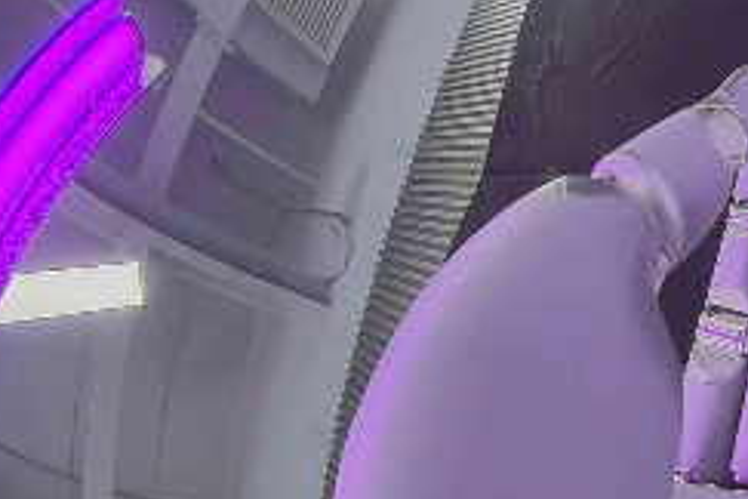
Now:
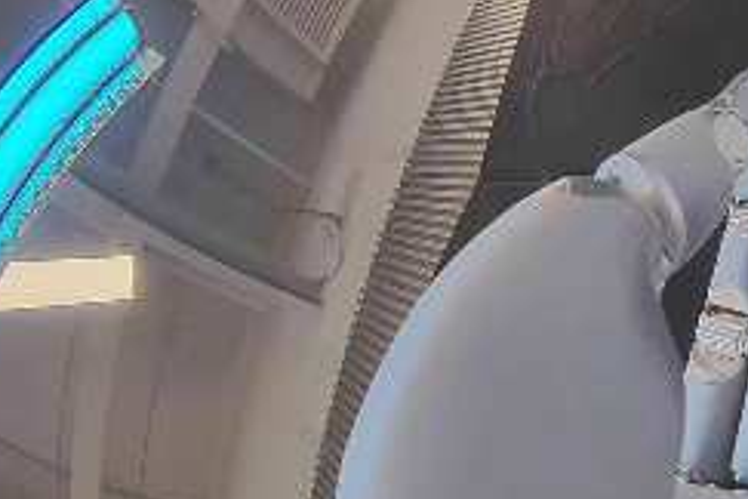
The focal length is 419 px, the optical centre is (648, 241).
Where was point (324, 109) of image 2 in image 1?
[328, 109]
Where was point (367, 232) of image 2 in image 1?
[374, 230]
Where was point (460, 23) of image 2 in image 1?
[462, 18]
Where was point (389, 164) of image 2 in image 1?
[394, 162]
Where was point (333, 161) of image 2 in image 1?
[339, 161]
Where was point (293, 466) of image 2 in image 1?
[305, 465]
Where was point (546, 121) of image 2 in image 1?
[549, 113]
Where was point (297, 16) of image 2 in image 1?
[299, 18]
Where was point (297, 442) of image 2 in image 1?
[308, 440]
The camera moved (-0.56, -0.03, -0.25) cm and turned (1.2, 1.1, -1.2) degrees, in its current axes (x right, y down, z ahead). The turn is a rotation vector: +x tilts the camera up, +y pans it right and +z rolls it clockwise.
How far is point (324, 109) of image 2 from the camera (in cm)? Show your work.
Match in image 1: (328, 109)
Lens distortion: too large to triangulate
Estimated depth ~ 161.5 cm
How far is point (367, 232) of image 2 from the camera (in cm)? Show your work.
Match in image 1: (374, 230)
Lens distortion: too large to triangulate
Estimated depth ~ 141.9 cm
